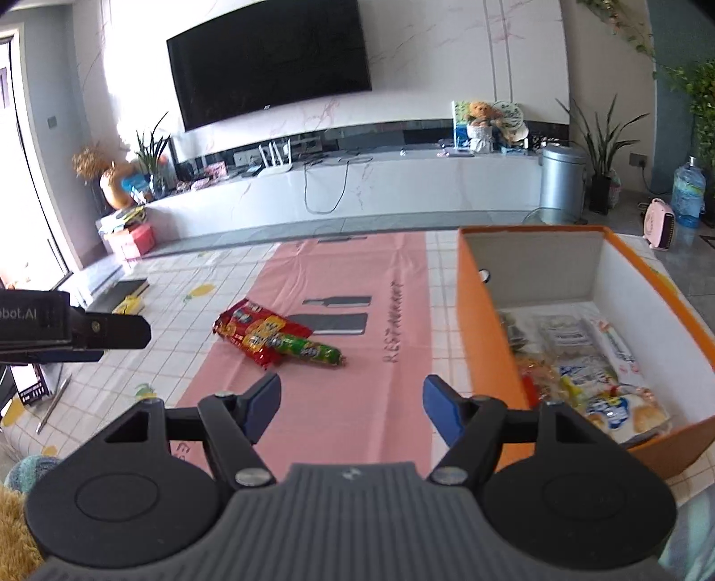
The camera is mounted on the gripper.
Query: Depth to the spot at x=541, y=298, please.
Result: It's 41.8 centimetres away.
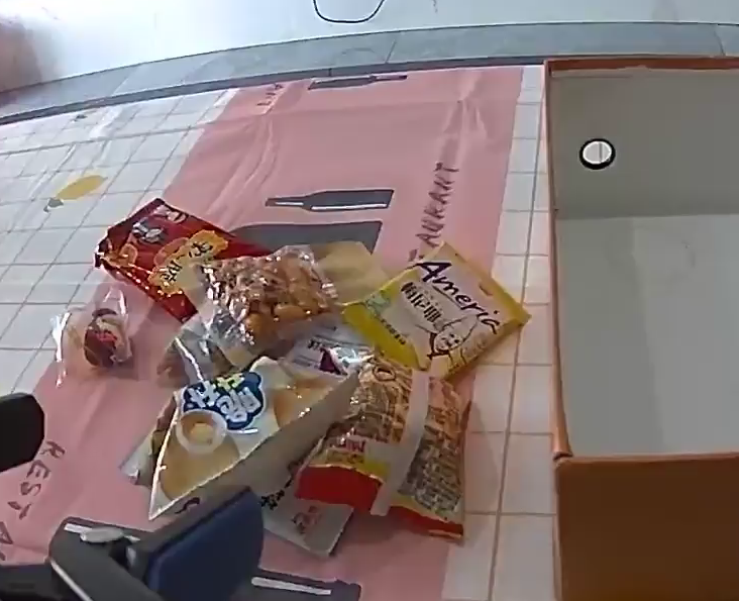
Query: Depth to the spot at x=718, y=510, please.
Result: It's 23.7 centimetres away.
